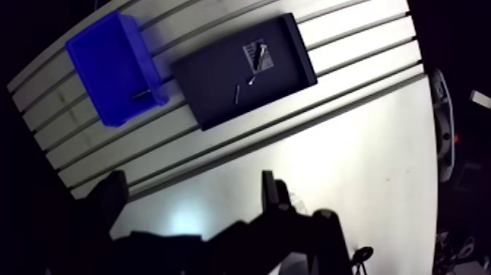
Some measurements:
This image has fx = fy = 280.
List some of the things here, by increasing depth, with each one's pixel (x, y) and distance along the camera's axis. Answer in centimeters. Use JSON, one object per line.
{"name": "blue plastic bin", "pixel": [111, 58], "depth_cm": 43.1}
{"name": "black tray", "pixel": [218, 81], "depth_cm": 45.7}

